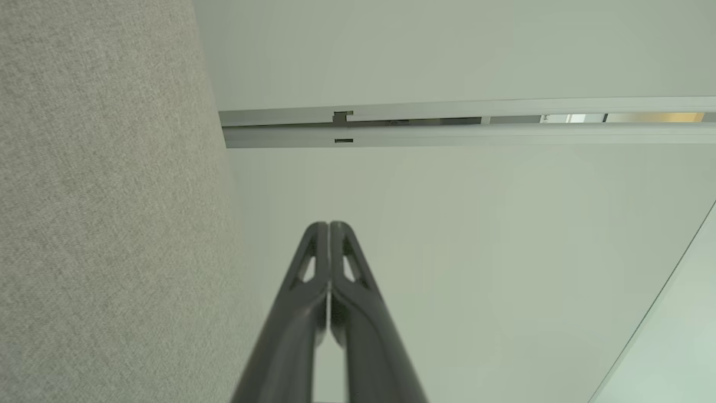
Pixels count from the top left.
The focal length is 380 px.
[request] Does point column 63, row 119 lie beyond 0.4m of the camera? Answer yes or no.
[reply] No.
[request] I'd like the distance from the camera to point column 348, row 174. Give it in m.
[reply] Around 0.707m.
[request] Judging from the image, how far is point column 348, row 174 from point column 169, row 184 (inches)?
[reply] Looks like 18.4in.
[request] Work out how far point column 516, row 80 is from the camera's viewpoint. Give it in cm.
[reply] 62.1cm from the camera.
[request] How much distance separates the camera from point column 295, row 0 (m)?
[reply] It's about 0.572m away.
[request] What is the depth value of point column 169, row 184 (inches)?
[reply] The depth is 10.0in.
